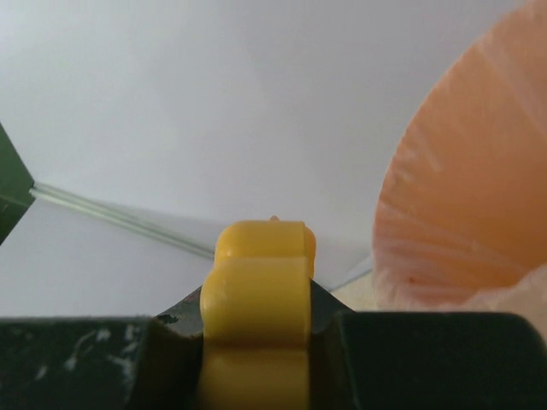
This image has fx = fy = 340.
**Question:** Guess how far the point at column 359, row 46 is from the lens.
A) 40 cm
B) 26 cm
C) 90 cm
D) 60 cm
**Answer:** A

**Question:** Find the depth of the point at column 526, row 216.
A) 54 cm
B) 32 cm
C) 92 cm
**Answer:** B

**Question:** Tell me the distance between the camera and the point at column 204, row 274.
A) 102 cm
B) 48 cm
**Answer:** A

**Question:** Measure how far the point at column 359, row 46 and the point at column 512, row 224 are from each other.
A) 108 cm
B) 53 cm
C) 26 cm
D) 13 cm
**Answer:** C

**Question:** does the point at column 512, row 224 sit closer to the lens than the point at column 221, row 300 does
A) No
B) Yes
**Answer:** A

